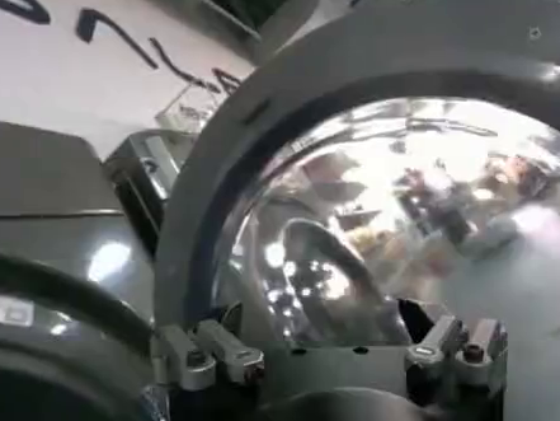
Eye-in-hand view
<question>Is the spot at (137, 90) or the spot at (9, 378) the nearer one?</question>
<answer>The spot at (9, 378)</answer>
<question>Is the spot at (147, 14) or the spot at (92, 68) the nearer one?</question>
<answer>The spot at (92, 68)</answer>
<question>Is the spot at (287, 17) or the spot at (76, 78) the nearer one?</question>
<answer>The spot at (76, 78)</answer>
